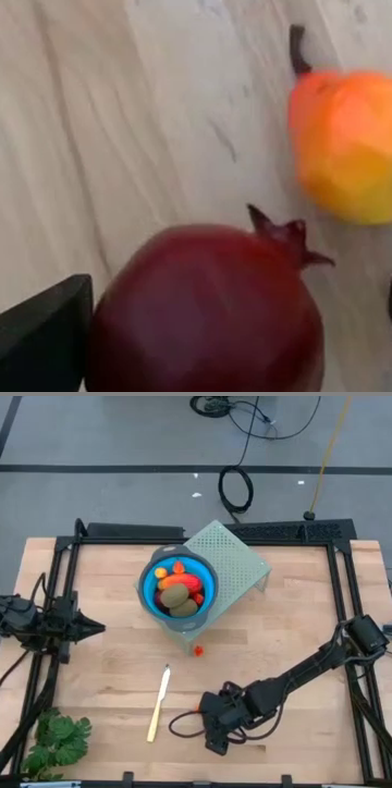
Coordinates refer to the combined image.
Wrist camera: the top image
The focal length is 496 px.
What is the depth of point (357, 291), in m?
0.114
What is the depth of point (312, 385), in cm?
9.1
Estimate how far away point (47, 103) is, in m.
0.137
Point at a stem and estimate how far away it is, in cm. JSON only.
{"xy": [297, 47], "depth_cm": 12.0}
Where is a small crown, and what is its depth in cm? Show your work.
Pixel: (288, 237)
Endpoints: (251, 204), (325, 265)
Size in the image = √((325 - 251)² + (265 - 204)²) = 96 px
True size ≈ 2.3 cm
Depth = focal length · true size / size in the image = 496 · 2.3 / 96 = 11.9 cm
